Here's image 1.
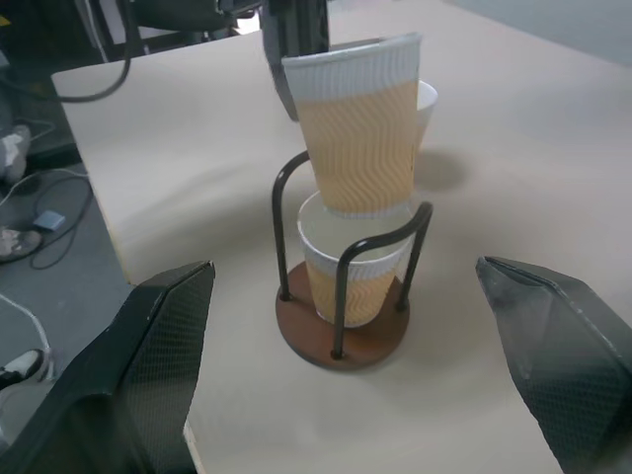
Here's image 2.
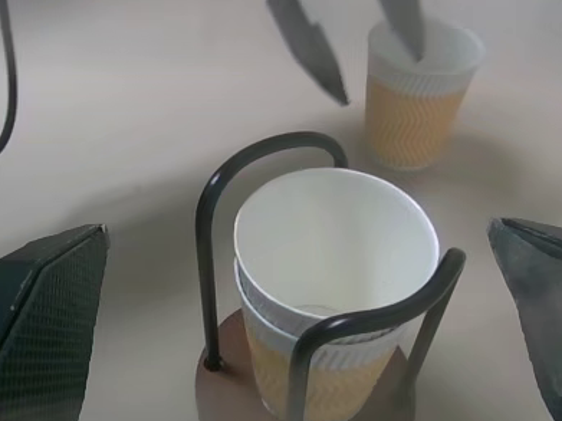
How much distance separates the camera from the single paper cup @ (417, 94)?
352 mm

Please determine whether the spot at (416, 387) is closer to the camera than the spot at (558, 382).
no

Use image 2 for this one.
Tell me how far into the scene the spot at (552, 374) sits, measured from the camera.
85 mm

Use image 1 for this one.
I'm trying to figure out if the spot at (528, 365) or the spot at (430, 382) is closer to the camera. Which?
the spot at (528, 365)

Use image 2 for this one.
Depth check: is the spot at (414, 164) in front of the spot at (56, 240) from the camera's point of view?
no

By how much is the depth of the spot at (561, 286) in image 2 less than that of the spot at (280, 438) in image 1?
163 mm

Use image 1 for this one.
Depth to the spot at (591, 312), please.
66 mm

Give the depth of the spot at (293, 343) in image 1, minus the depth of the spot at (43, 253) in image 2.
210 mm

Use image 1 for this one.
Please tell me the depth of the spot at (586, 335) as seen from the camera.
65 mm

